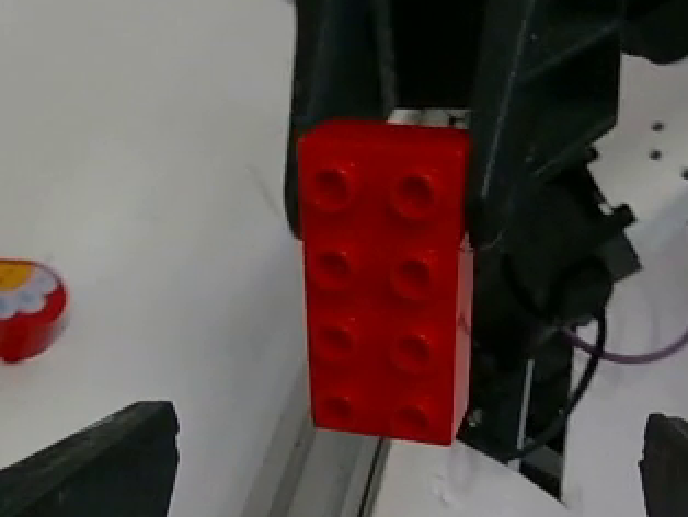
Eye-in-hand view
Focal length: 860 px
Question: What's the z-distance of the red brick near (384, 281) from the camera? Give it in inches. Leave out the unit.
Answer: 6.8

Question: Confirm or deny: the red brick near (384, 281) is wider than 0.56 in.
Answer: yes

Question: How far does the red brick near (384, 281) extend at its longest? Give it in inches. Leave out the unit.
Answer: 2.6

